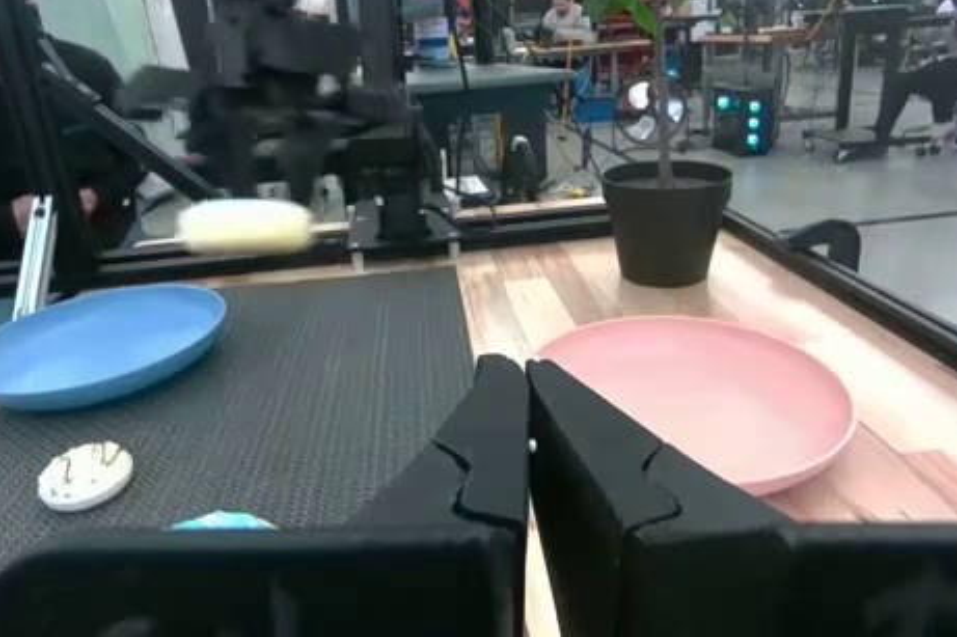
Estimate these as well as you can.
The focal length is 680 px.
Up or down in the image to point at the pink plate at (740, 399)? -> Down.
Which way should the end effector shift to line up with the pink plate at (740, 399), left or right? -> Right.
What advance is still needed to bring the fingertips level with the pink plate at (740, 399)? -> Around 276 millimeters.
